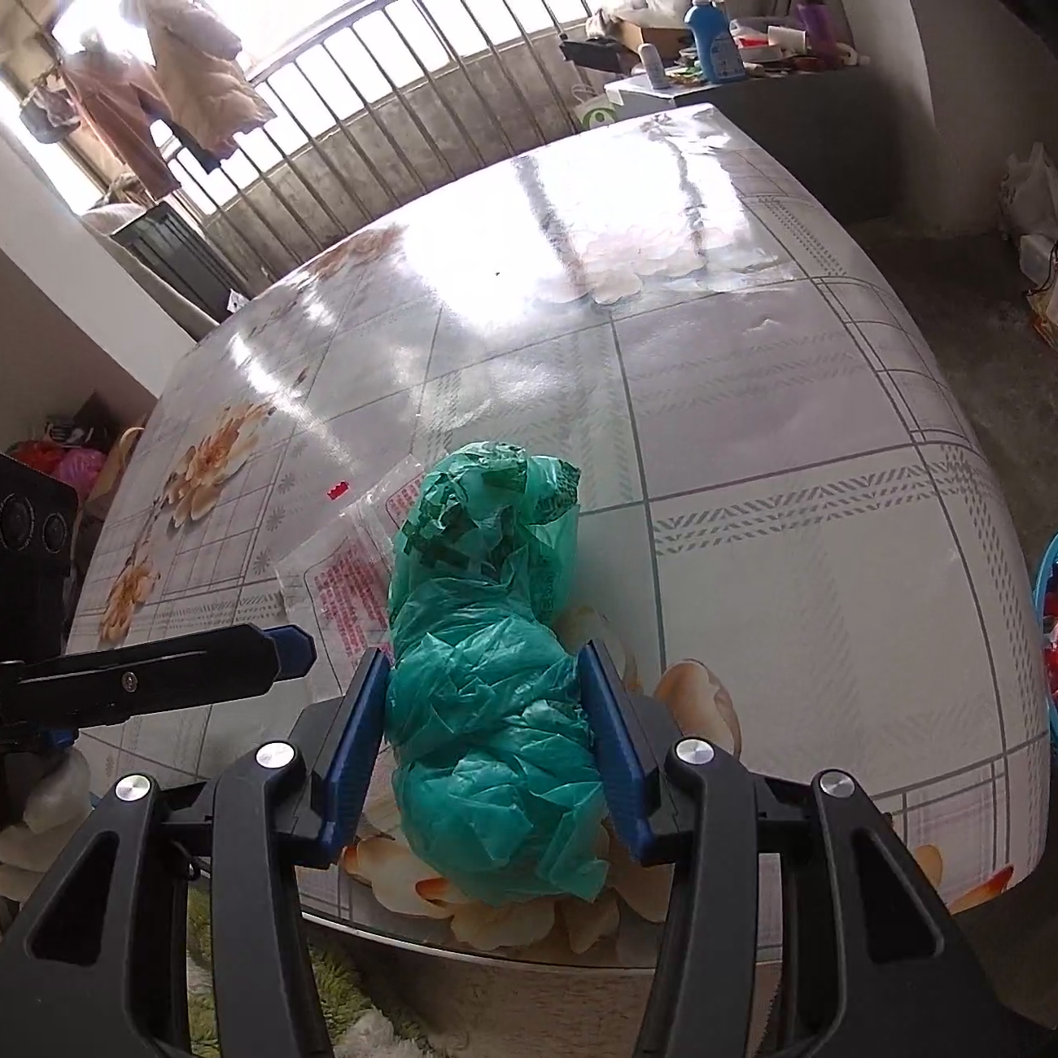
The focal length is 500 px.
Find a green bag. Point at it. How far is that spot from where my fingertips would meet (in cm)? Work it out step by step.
Where the fingertips would meet: at (484, 674), depth ≈ 12.9 cm
Green bag: at (496, 784), depth ≈ 8.7 cm
Ahead = object depth − fingertip depth = 8.7 − 12.9 = -4.2 cm
Right of the fingertips ≈ 0.2 cm
Down from the fingertips ≈ 1.0 cm
Straight-line distance = √(ahead² + right² + down²) = √((-4.2)² + 0.2² + 1.0²) = 4.3 cm
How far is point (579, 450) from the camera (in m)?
0.184
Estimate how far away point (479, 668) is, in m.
0.101
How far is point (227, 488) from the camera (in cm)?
30.6
